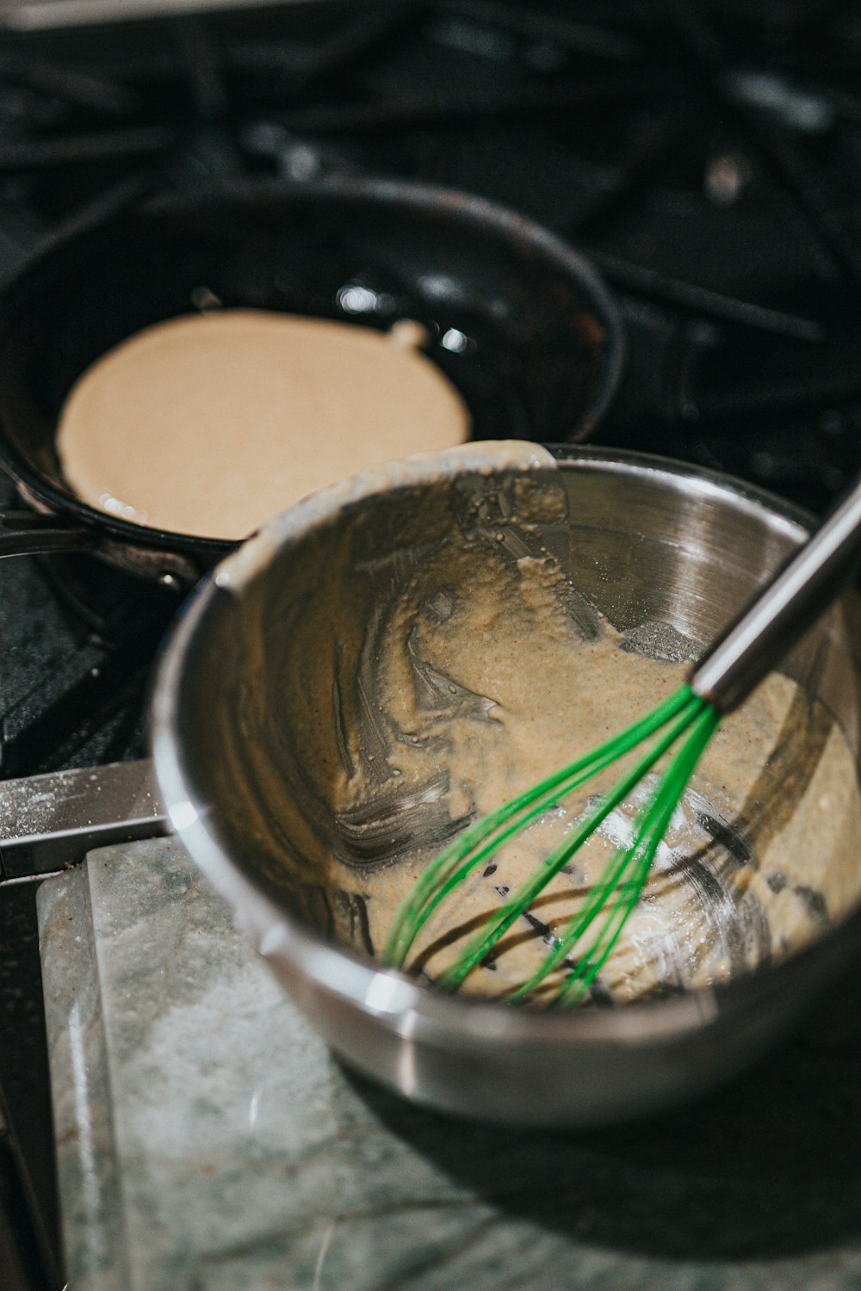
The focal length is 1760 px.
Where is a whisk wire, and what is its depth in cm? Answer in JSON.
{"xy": [517, 818], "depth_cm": 57.1}
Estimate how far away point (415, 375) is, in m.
0.75
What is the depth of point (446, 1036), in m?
0.45
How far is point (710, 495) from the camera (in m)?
0.55
